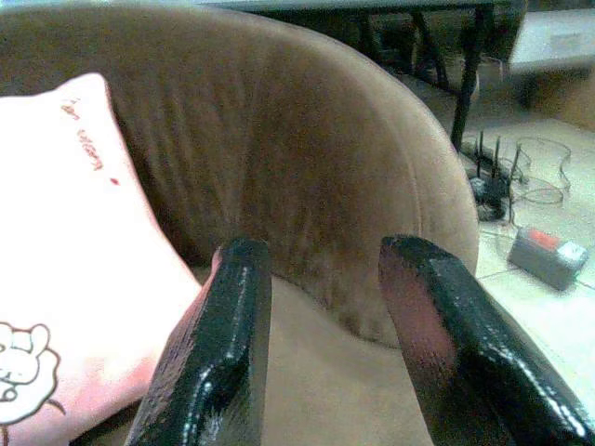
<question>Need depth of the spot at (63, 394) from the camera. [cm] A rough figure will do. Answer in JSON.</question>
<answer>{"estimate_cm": 31}</answer>
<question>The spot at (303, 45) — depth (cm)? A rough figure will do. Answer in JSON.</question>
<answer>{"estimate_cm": 50}</answer>
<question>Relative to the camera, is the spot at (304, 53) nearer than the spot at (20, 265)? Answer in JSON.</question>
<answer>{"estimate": false}</answer>
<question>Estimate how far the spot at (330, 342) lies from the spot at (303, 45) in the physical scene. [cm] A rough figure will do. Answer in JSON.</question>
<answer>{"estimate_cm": 39}</answer>
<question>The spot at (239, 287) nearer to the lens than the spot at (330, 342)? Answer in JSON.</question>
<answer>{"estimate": true}</answer>
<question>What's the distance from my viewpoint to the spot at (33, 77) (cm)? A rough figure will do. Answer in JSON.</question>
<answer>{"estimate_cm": 48}</answer>
